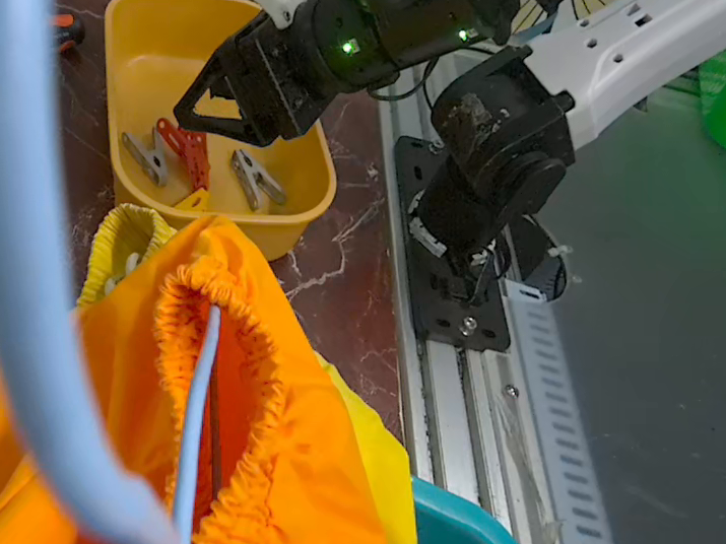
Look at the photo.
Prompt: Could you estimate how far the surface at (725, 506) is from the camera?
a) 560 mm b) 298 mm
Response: a

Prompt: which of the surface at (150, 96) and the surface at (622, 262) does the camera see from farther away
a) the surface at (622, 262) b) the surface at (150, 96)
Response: a

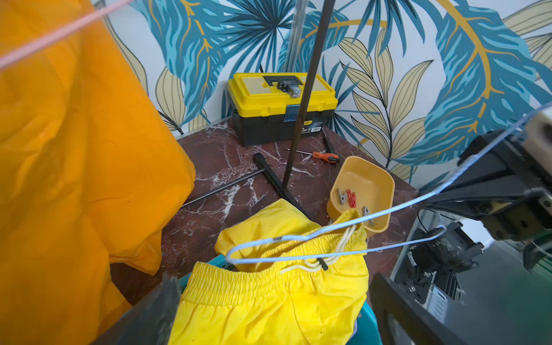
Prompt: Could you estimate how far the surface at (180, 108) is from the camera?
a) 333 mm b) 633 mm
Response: b

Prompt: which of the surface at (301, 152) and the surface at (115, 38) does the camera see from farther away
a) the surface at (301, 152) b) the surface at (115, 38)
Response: a

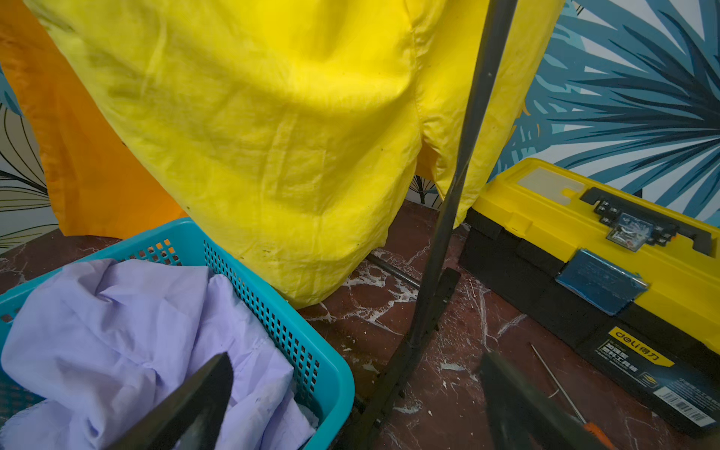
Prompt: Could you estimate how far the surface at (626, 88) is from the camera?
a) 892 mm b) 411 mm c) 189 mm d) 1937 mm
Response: b

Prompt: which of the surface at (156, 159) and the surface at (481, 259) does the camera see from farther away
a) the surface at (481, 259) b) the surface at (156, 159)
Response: a

